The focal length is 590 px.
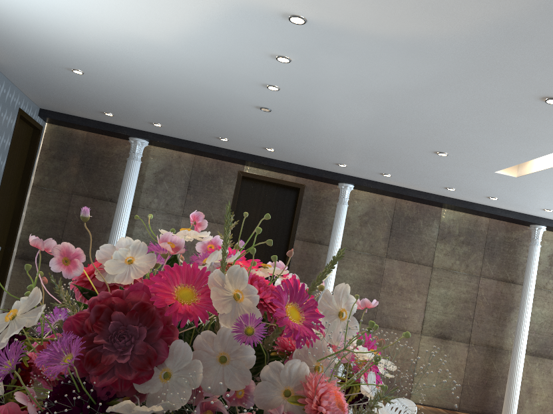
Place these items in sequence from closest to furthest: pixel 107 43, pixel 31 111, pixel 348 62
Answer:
pixel 348 62 < pixel 107 43 < pixel 31 111

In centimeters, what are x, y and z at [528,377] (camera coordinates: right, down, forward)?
(375, 255, 866)

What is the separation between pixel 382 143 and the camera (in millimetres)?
6194

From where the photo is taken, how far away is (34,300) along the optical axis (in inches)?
23.0

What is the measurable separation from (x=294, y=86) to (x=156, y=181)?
3928 millimetres

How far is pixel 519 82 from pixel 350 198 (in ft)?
15.7

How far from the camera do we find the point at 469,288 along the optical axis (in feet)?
28.5

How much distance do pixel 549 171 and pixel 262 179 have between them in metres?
3.92

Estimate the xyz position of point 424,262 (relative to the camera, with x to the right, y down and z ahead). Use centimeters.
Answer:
(218, 83, 865)

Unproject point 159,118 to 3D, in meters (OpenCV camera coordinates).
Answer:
(-1.39, -1.05, 7.07)

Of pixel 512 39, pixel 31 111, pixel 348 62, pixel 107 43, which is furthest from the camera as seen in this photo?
pixel 31 111

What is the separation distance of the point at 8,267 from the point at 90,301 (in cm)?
799

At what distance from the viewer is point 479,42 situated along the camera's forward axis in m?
3.49

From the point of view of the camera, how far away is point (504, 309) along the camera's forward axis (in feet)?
28.6

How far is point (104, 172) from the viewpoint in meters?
8.27

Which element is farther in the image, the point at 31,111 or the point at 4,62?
the point at 31,111

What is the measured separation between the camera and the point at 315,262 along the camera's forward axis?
8475mm

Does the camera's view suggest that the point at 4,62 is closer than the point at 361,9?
No

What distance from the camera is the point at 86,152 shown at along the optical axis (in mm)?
8274

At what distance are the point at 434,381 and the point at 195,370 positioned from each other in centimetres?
863

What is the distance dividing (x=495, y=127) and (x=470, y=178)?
6.78ft

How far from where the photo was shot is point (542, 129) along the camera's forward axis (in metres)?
4.78

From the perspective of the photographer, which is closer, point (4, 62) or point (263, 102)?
point (263, 102)
